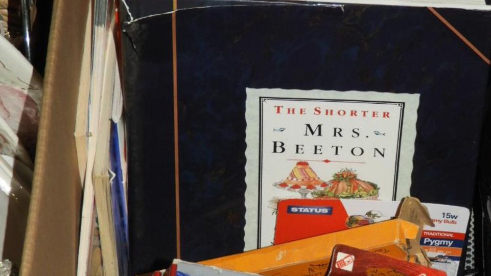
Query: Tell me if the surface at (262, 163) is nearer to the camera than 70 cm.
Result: nope
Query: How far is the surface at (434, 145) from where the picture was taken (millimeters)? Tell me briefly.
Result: The surface at (434, 145) is at a depth of 946 mm.
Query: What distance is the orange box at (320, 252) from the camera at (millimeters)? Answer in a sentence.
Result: Relative to the camera, the orange box at (320, 252) sits at a depth of 927 mm.
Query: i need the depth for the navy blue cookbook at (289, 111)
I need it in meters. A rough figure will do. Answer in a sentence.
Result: From the lens, the navy blue cookbook at (289, 111) is about 0.93 m away.
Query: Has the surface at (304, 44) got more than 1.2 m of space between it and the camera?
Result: nope
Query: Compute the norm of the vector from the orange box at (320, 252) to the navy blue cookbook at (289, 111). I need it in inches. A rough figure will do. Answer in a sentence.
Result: The orange box at (320, 252) and the navy blue cookbook at (289, 111) sit about 3 in from each other.
